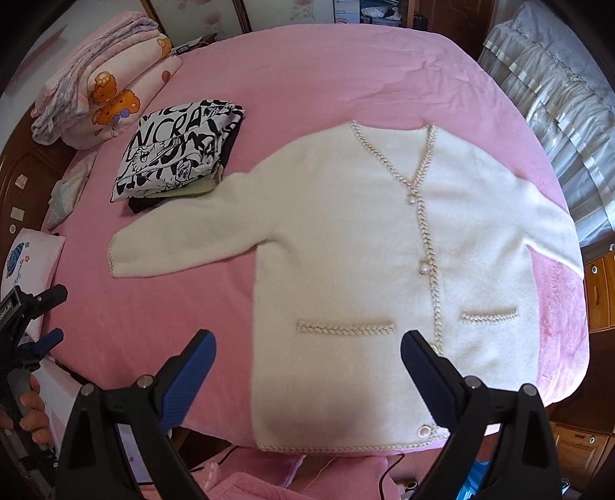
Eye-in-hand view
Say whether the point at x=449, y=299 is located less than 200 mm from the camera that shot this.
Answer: nope
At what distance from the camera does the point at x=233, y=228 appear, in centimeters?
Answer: 41 cm
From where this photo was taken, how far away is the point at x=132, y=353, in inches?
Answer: 14 in
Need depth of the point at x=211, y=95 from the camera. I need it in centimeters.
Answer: 59 cm
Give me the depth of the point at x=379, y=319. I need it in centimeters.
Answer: 33 cm
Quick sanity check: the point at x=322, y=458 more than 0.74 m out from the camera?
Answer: nope
